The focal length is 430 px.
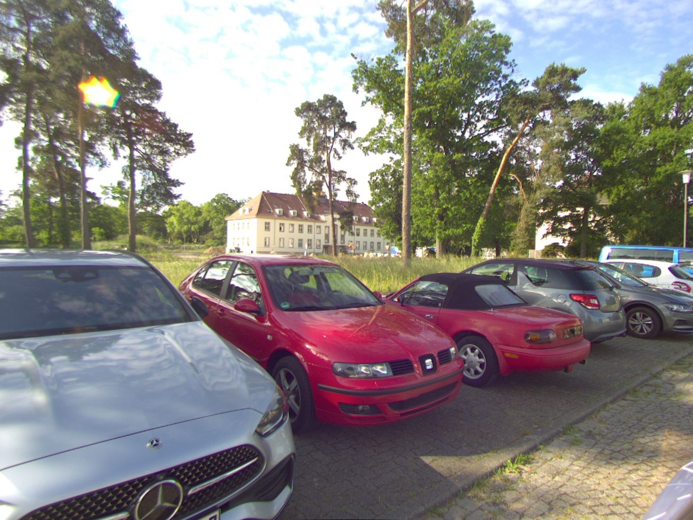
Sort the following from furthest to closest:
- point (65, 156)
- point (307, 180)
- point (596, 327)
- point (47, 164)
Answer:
1. point (307, 180)
2. point (47, 164)
3. point (65, 156)
4. point (596, 327)

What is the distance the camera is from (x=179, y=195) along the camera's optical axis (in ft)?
146

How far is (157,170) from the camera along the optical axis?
44351 mm

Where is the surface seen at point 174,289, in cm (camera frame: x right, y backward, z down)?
(-136, -342, 22)

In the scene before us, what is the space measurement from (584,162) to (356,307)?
58.5 m

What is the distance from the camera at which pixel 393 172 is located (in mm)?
74126

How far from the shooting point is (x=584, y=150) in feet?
180

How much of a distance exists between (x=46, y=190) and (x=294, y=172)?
27.5 metres

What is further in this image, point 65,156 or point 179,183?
point 179,183

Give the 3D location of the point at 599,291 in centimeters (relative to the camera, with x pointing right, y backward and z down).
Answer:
(398, -673, 48)

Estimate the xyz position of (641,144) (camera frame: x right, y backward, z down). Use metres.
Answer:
(38.00, -54.93, -14.34)

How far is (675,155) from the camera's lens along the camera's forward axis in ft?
184

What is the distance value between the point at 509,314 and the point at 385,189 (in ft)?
225

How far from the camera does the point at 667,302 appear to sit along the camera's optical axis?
8109 millimetres

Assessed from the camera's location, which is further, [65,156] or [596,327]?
[65,156]

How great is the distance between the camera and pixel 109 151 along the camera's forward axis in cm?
3854

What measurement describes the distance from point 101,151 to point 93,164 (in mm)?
1599

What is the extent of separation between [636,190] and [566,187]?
50.6 feet

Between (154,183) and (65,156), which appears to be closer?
(65,156)

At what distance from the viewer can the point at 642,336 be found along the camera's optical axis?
8.38 m

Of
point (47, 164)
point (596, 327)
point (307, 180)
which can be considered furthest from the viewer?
point (307, 180)

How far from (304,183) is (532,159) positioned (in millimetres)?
28216

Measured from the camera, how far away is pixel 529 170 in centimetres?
4508
